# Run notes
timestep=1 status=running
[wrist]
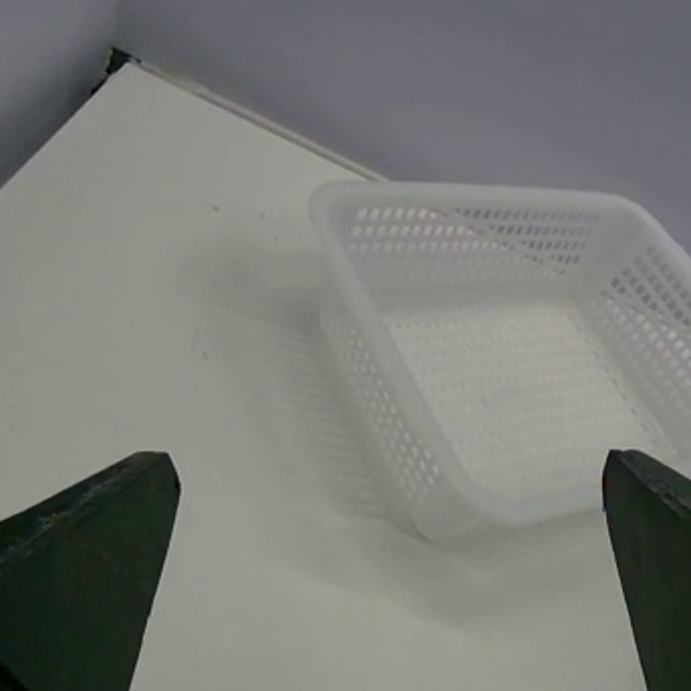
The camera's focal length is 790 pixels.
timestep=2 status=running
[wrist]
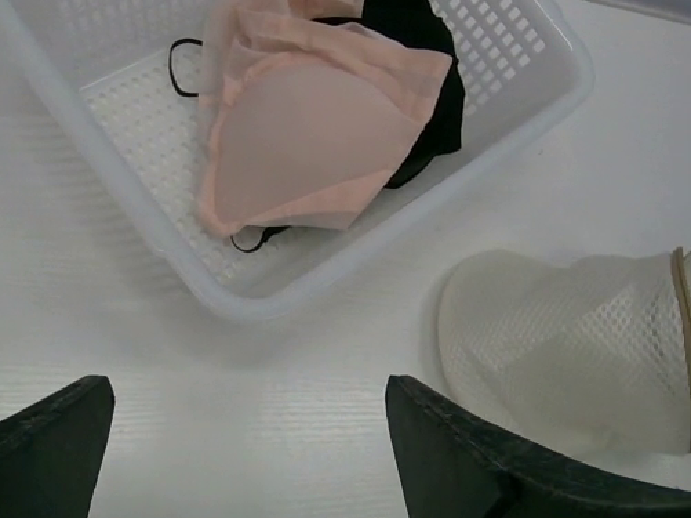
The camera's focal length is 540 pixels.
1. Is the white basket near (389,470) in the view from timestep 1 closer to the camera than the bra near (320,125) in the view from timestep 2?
Nope.
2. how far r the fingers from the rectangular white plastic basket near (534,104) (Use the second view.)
0.366 m.
